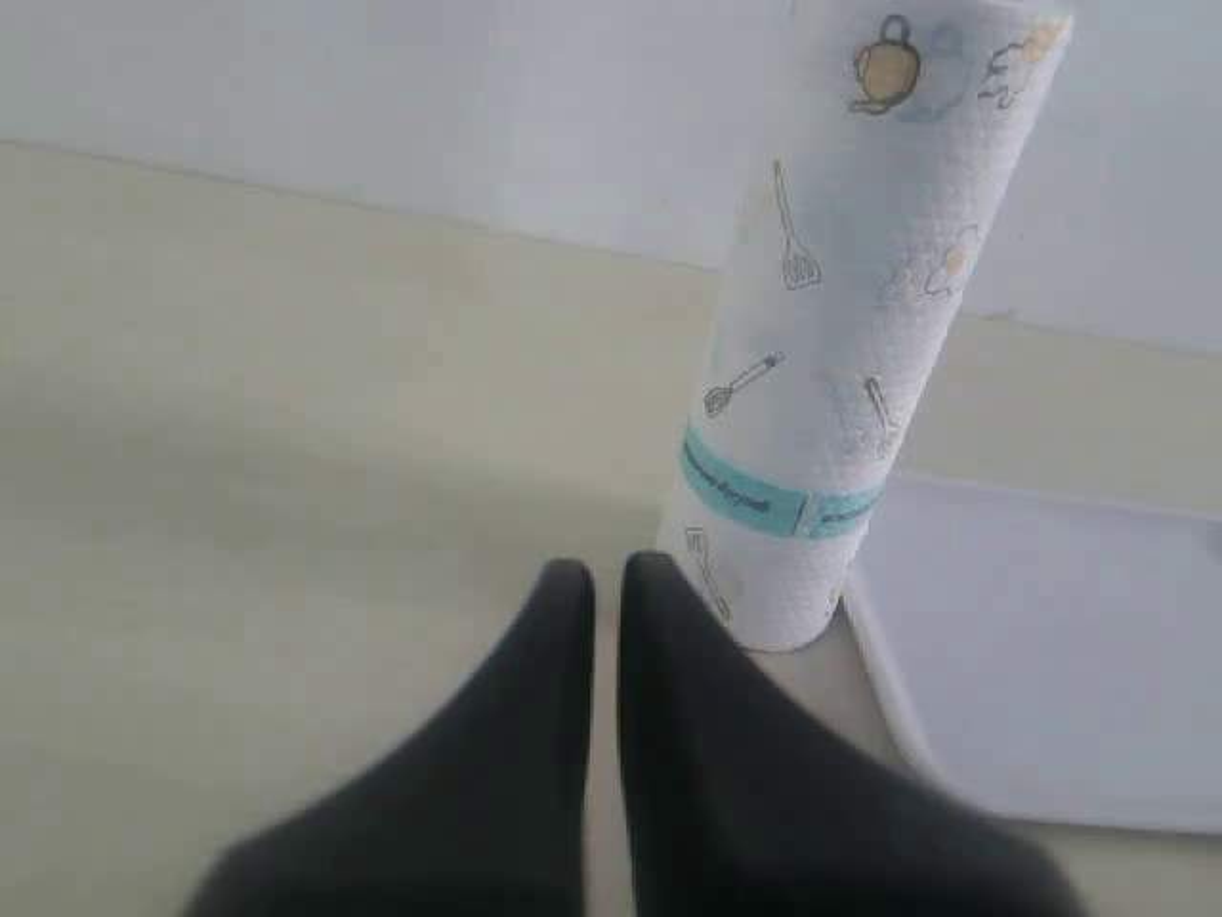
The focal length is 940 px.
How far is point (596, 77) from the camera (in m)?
0.623
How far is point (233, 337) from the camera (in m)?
0.498
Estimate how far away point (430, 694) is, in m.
0.329
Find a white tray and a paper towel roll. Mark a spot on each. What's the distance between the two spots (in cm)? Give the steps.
White tray: at (1041, 631), depth ≈ 41.4 cm
Paper towel roll: at (905, 106), depth ≈ 26.3 cm
Gap in the image plane ≈ 20.9 cm
Depth gap = 41.4 − 26.3 = 15.1 cm
Straight-line distance = √(gap in the image plane² + depth gap²) = √(20.9² + 15.1²) = 25.8 cm
